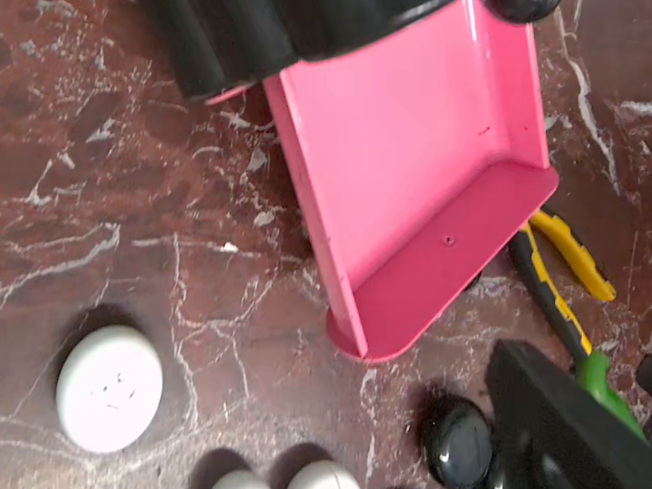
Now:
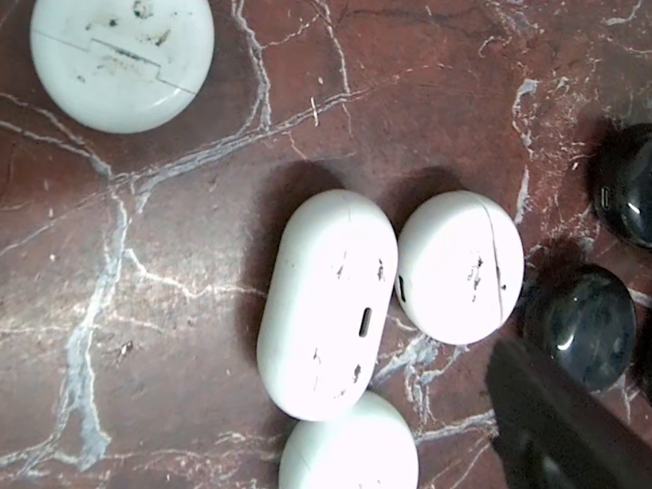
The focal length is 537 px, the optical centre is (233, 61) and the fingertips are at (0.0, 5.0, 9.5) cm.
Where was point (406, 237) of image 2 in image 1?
out of view
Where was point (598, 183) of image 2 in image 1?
[422, 442]
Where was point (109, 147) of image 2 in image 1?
[96, 456]
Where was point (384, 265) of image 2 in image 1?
out of view
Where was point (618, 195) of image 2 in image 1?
[433, 453]
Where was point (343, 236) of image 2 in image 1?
out of view
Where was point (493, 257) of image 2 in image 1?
out of view
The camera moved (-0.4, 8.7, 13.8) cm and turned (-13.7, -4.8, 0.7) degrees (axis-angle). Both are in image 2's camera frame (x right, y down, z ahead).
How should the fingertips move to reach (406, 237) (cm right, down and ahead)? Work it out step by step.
Match in image 1: out of view, so can't triangulate
Estimated depth ≈ 18.8 cm
Right of the camera ≈ 6.1 cm
Down from the camera ≈ 5.8 cm
Offset = (right, down, depth) - fingertips = (6.1, 5.8, 18.8) - (0.0, 5.0, 9.5) = (6.1, 0.8, 9.3) cm
If I closed now, would that point be between the fingertips? no
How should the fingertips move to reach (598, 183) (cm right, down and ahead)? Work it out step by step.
Match in image 1: (422, 442)
Lens distortion: small
Without the rotation = (422, 442) rotated by (13.7, 4.8, -0.7) degrees = (450, 280)
Disparity in x = 450 - 598 = -148 px
Pixels from centre = 450 - 233 = 217 px
Depth = (focal length * move right - pixels from centre * move ahead) / disparity = (537 * (-0.4) - 217 * 13.8) / (-148) = (-214.8 - 2994.6) / (-148) = -3209.4 / (-148) = 21.7 cm
Right of the camera ≈ 14.9 cm
Down from the camera ≈ 4.6 cm
Offset = (right, down, depth) - fingertips = (14.9, 4.6, 21.7) - (0.0, 5.0, 9.5) = (14.9, -0.4, 12.2) cm
If I closed now, would that point be between the fingertips? no
